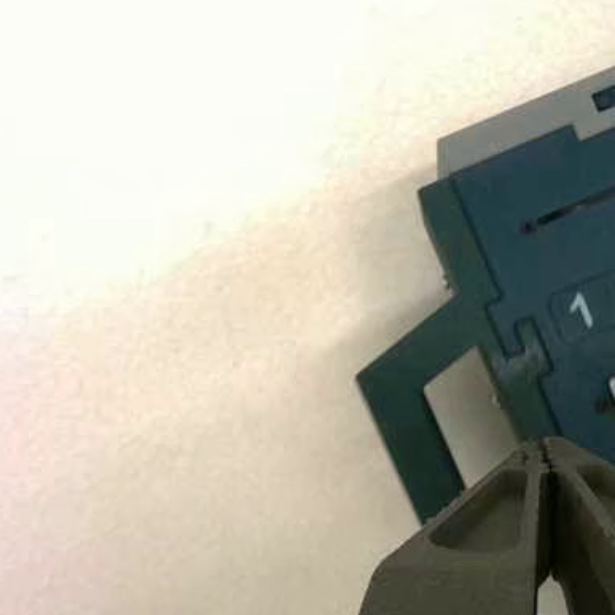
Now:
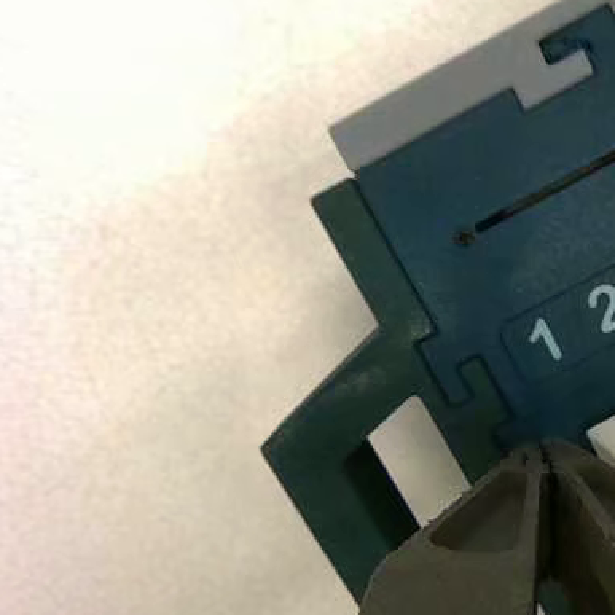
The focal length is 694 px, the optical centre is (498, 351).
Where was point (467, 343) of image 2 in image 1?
[523, 307]
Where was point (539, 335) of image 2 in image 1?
[577, 306]
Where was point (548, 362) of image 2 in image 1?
[583, 327]
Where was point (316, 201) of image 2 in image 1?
[421, 192]
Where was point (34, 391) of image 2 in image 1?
[127, 355]
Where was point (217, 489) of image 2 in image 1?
[270, 456]
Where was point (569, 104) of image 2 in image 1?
[611, 139]
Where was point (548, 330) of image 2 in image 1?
[584, 303]
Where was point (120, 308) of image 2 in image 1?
[212, 291]
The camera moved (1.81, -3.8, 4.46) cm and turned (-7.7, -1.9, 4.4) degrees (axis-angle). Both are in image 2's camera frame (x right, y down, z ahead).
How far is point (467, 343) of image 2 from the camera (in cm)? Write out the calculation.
Same point in image 1: (523, 307)
Lens distortion: small
Without the rotation = (523, 307) rotated by (7.7, 1.9, -4.4) degrees = (540, 209)
Parallax in y = 209 − 343 = -134 px
Pixels from centre = 209 − 351 = -142 px
Depth = (focal length × move down − pixels from centre × move ahead) ÷ parallax = (694 × (-3.8) − (-142) × 4.46) ÷ (-134) = (-2637.2 − (-633.32)) ÷ (-134) = -2003.88 ÷ (-134) = 15.0 cm
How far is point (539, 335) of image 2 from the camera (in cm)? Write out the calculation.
Same point in image 1: (577, 306)
Lens distortion: small
Without the rotation = (577, 306) rotated by (7.7, 1.9, -4.4) degrees = (595, 204)
Parallax in y = 204 − 335 = -131 px
Pixels from centre = 204 − 351 = -147 px
Depth = (focal length × move down − pixels from centre × move ahead) ÷ parallax = (694 × (-3.8) − (-147) × 4.46) ÷ (-131) = (-2637.2 − (-655.62)) ÷ (-131) = -1981.58 ÷ (-131) = 15.1 cm
